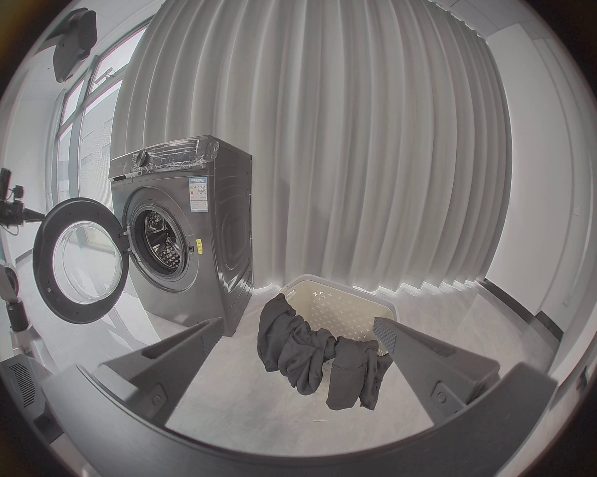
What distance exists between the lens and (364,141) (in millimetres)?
766

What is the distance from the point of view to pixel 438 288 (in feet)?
3.567

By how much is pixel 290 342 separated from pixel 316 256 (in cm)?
68.2

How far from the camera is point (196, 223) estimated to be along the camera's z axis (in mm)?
472

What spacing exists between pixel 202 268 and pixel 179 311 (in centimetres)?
33.4

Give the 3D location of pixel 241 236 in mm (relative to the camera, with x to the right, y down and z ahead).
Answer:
(-275, -10, 752)

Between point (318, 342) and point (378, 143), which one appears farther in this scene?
point (378, 143)

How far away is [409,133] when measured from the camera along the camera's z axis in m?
0.716

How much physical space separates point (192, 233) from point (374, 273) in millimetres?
1055

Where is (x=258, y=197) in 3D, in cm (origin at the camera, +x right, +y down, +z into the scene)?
(-21.9, -22.7, 85.3)

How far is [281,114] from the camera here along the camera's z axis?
752 millimetres

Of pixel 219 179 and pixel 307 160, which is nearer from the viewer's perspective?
pixel 219 179

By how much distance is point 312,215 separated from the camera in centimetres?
94.6

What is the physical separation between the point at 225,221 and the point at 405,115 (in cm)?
108.3

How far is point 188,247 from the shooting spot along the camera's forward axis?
1.674 ft

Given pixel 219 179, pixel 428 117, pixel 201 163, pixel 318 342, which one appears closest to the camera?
pixel 318 342

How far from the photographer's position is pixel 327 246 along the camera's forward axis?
940 mm

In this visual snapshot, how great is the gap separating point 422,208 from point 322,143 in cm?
72.0

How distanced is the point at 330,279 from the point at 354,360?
77.5 cm

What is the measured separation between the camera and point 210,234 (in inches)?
19.09

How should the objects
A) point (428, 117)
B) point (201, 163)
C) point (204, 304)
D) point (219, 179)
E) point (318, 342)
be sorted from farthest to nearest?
point (428, 117) > point (204, 304) > point (219, 179) > point (201, 163) > point (318, 342)

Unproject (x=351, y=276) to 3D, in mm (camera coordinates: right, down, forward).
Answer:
(339, 247, 1001)

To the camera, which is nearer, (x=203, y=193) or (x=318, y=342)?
(x=318, y=342)
